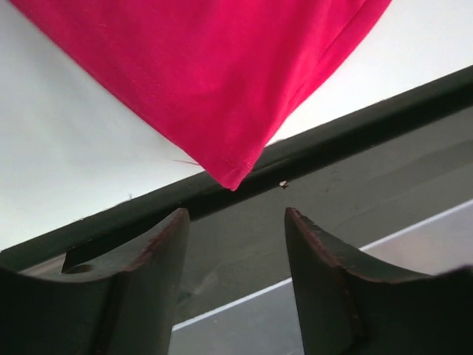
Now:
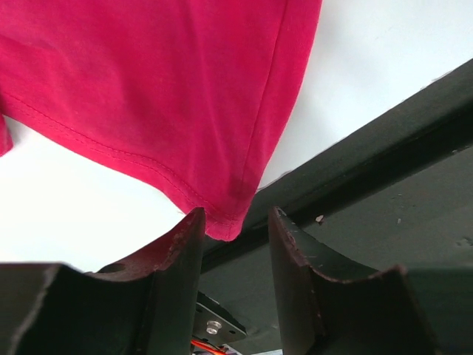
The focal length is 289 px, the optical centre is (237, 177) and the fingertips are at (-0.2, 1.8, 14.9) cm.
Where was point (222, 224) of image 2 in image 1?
[238, 172]
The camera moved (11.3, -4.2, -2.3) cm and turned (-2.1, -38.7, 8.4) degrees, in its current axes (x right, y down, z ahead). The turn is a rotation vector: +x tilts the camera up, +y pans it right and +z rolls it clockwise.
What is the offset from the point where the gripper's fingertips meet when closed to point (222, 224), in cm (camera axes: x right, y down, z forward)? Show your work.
Match in image 1: (238, 172)
Lens distortion: small
Corrected for the turn = (238, 172) rotated by (2.1, 38.7, -8.4) degrees = (467, 140)
Disparity in x = 467 - 222 = 245 px
Pixels from centre = 467 - 237 = 230 px
Depth = (focal length * move right - pixels from centre * move ahead) / disparity = (289 * 11.3 - 230 * (-2.3)) / 245 = (3265.7 - (-529)) / 245 = 3794.7 / 245 = 15.5 cm
Right of the camera = (x - centre x) * depth / focal length = (222 - 237) * 15.5 / 289 = -0.8 cm
Down from the camera = (y - centre y) * depth / focal length = (224 - 177) * 15.5 / 289 = 2.5 cm
Offset = (right, down, depth) - fingertips = (-0.8, 2.5, 15.5) - (-0.2, 1.8, 14.9) = (-0.6, 0.7, 0.6) cm
Between the fingers? yes
